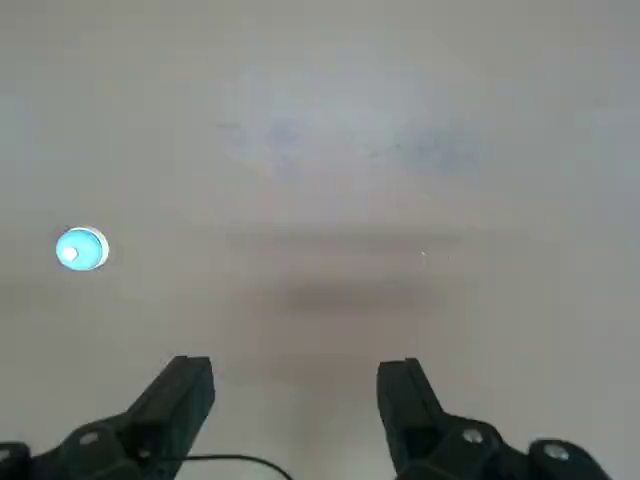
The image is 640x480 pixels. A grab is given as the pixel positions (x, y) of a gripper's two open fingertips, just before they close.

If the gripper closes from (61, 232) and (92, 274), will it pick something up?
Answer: Yes

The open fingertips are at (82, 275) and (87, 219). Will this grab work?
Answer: Yes

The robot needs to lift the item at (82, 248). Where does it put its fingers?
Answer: [[73, 222], [96, 273]]

